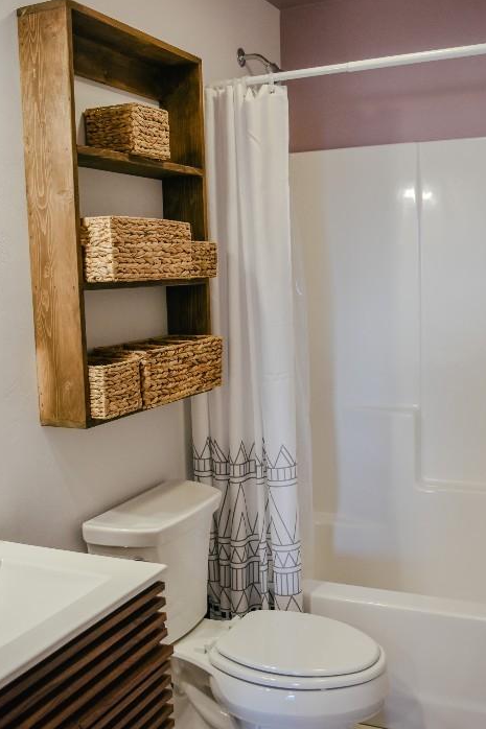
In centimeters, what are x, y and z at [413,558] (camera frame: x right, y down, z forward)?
(64, 73, 315)

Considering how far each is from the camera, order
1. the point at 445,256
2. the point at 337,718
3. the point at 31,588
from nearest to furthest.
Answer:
the point at 31,588
the point at 337,718
the point at 445,256

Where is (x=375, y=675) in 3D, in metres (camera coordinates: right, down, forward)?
(0.32, 0.75, 2.02)

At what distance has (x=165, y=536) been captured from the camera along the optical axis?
2.10 meters

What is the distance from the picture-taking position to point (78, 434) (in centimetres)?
213

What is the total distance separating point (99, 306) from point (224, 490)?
791 mm

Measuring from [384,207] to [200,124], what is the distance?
40.0 inches

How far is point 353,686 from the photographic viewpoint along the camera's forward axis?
199 centimetres

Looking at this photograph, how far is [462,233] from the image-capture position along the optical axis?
310 centimetres

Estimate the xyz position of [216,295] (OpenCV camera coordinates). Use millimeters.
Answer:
(-80, -214, 2611)

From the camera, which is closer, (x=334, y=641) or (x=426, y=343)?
(x=334, y=641)

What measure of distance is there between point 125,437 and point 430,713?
1.20m

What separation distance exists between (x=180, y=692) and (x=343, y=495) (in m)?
1.26

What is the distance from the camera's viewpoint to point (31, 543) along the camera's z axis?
6.47 feet

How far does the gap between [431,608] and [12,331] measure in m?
1.41

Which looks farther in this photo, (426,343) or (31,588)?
(426,343)

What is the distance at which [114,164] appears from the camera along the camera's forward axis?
2115 mm

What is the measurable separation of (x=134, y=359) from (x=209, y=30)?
4.25 ft

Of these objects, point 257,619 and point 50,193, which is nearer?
point 50,193

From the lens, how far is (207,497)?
2.33 m

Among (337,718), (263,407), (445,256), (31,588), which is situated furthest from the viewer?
(445,256)

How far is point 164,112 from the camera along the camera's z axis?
2207mm

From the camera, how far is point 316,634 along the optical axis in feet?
7.13
